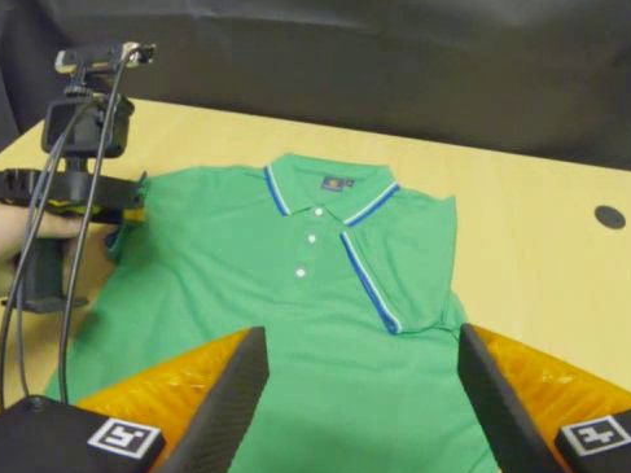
camera to the spot at pixel column 461, row 46 distance pls
Give it in inches.
Around 20.0 inches
camera to the spot at pixel column 134, row 33 distance pls
Give it in inches.
Around 23.8 inches
camera to the spot at pixel column 136, row 165 distance pls
Give it in inches.
Around 22.5 inches
camera to the spot at pixel column 582, row 205 distance pls
Give it in inches.
Around 20.9 inches
camera to the spot at pixel column 137, row 69 distance pls
Give it in inches.
Around 26.1 inches
camera to the spot at pixel column 451, row 239 distance pls
Give it in inches.
Around 18.9 inches
